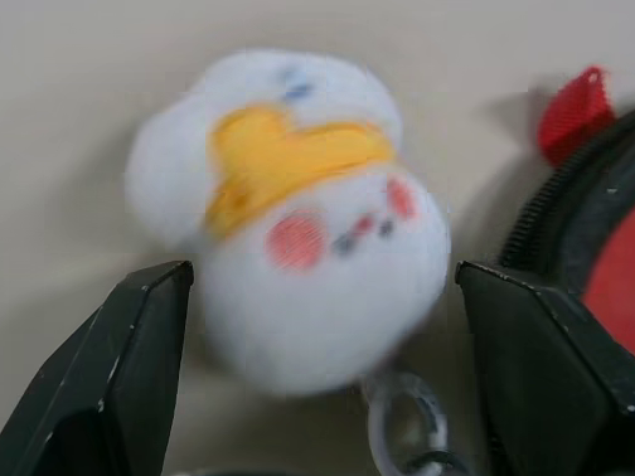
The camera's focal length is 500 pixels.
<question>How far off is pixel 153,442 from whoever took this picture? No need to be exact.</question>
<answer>around 7 cm</answer>
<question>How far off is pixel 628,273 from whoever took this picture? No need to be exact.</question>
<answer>around 12 cm</answer>
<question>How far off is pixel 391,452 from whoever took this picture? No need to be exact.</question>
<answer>around 10 cm</answer>
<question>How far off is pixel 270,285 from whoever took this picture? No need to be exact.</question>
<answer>around 8 cm</answer>
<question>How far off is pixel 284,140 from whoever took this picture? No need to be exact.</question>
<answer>around 9 cm</answer>
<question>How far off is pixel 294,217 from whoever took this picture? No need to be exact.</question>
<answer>around 9 cm</answer>
